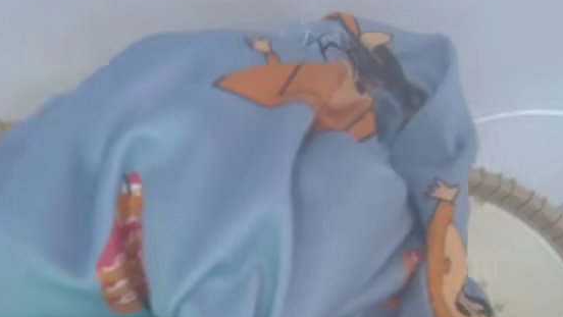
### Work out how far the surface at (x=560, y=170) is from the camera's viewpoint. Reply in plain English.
28.9cm or so.

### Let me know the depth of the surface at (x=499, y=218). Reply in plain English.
19.7cm, roughly.

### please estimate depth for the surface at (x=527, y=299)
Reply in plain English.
Approximately 21.0cm.

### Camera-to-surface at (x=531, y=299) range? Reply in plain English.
20.9cm or so.

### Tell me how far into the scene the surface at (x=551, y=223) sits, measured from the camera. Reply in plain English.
Roughly 19.2cm from the viewpoint.

